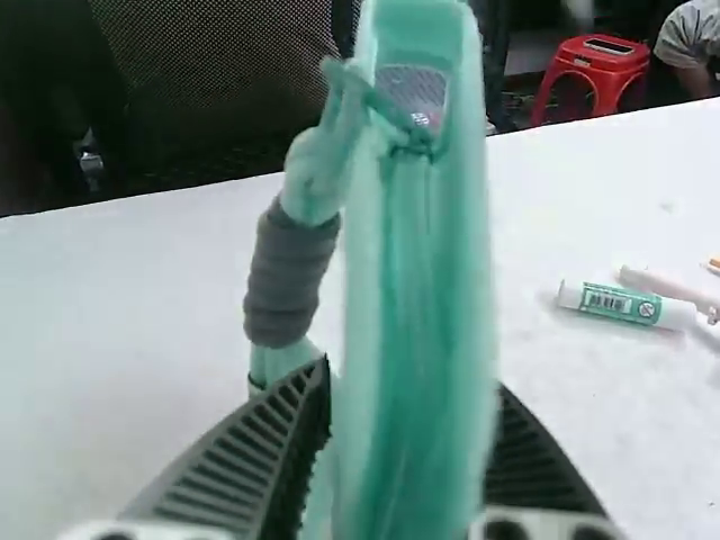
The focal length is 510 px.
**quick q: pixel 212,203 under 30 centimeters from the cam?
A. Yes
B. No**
B

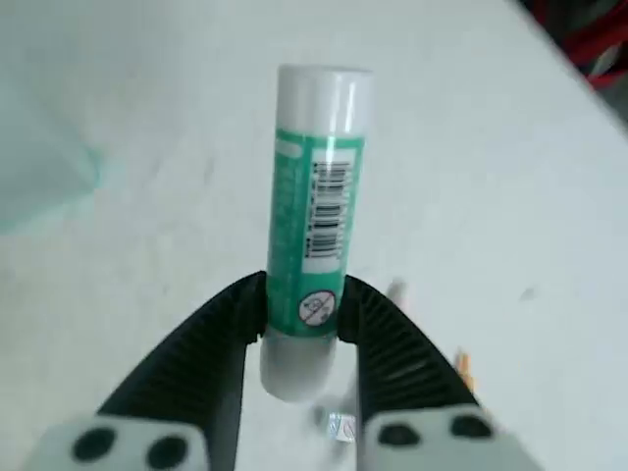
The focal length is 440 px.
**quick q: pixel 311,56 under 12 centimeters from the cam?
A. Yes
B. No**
B

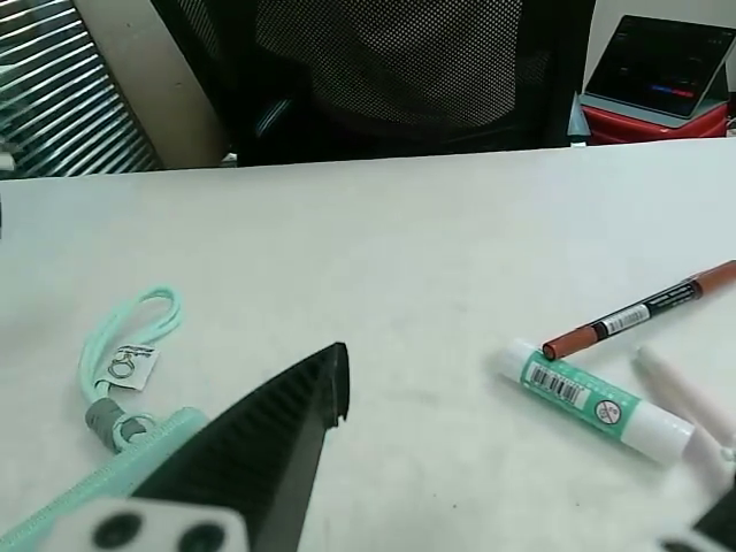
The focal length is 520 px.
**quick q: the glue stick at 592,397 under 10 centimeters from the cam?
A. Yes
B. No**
B

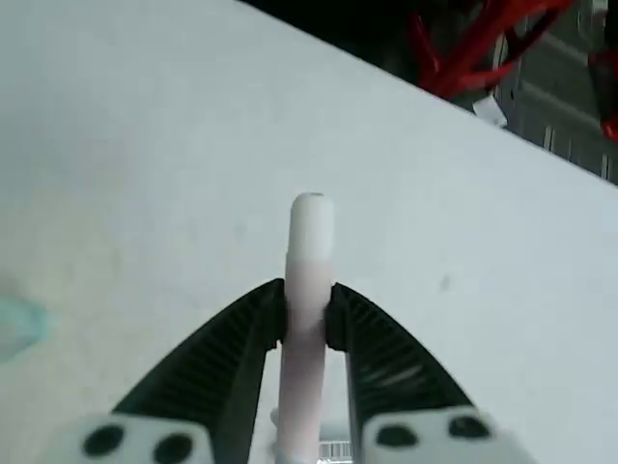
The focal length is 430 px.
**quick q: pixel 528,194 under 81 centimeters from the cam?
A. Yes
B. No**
A

